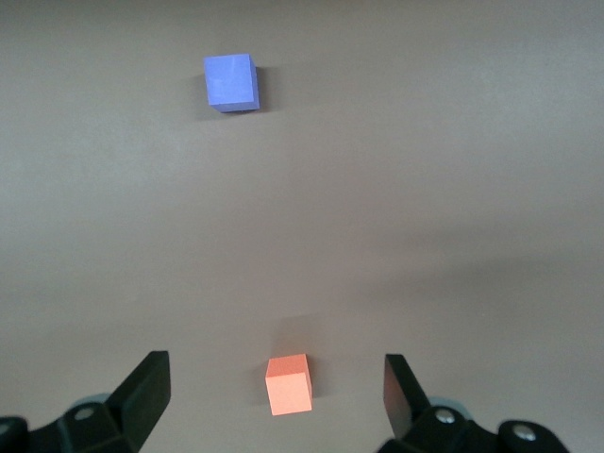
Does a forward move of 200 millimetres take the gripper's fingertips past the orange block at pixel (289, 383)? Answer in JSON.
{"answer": false}
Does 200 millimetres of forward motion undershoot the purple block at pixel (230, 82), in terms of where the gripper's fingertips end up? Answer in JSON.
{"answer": true}
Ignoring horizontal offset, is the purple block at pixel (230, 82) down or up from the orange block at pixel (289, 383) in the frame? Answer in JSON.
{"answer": "up"}
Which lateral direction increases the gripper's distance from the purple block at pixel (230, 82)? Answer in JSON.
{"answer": "right"}
